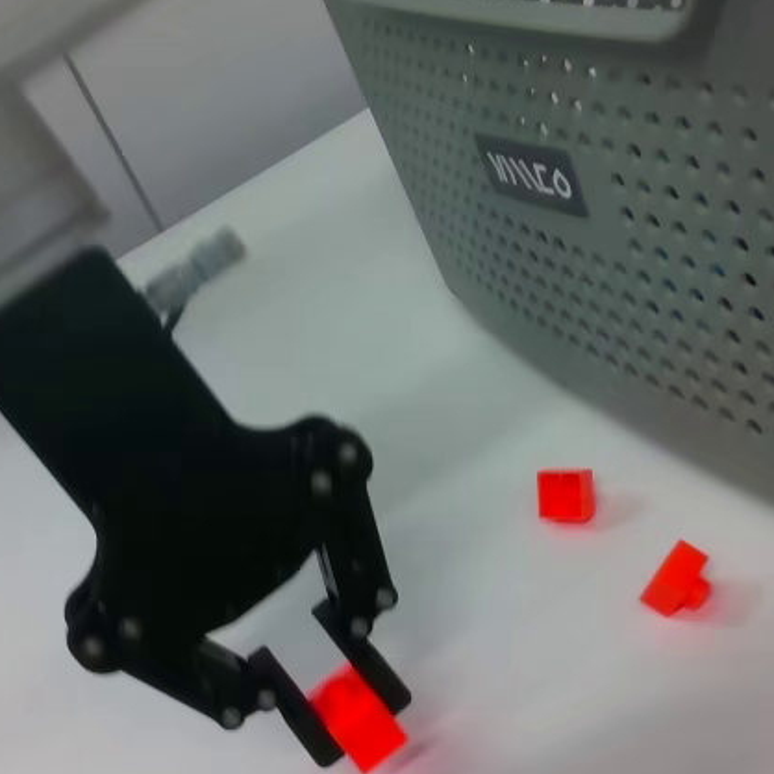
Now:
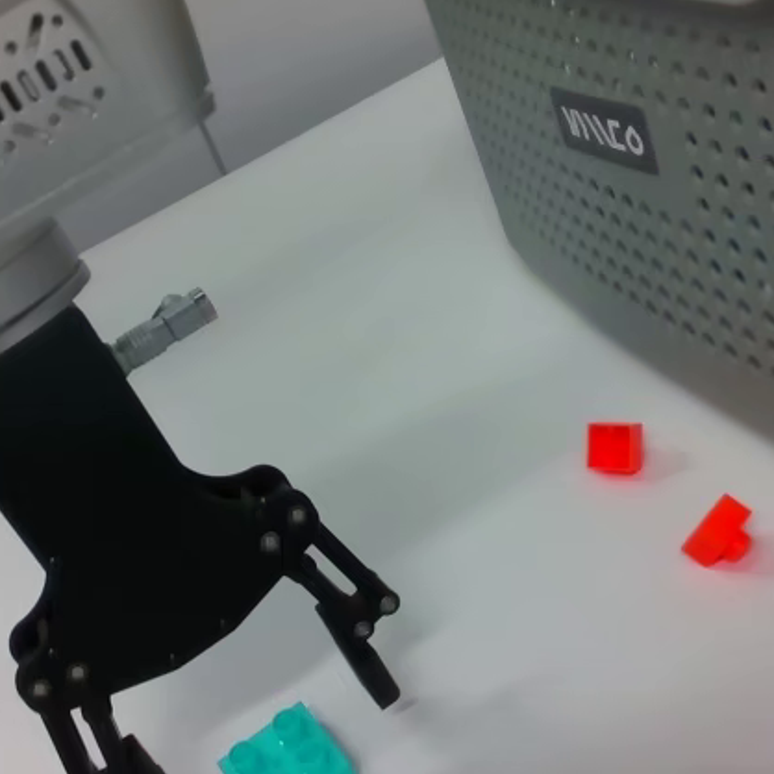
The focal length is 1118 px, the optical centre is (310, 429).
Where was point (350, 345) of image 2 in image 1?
[294, 401]
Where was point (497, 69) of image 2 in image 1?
[421, 117]
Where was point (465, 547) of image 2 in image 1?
[420, 608]
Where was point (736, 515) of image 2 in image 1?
[693, 561]
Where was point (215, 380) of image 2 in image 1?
hidden
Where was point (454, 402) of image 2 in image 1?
[401, 455]
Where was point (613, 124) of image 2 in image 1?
[540, 168]
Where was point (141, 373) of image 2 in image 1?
hidden
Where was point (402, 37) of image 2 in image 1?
[332, 87]
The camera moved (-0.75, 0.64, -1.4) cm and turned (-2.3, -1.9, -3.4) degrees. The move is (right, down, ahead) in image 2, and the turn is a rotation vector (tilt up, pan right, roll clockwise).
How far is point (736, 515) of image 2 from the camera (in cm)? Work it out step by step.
Match in image 1: (693, 561)
Lens distortion: small
Without the rotation = (693, 561) rotated by (2.3, 1.9, 3.4) degrees = (726, 541)
Parallax in y = 541 − 515 = 26 px
Pixels from centre = 541 − 429 = 112 px
Depth = (focal length × move down − pixels from centre × move ahead) / parallax = (1118 × 0.64 − 112 × (-1.4)) / 26 = (715.52 − (-156.8)) / 26 = 872.32 / 26 = 33.6 cm
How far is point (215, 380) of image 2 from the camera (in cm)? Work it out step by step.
Match in image 1: hidden, so can't triangulate
Depth by eye ≈ 54.3 cm
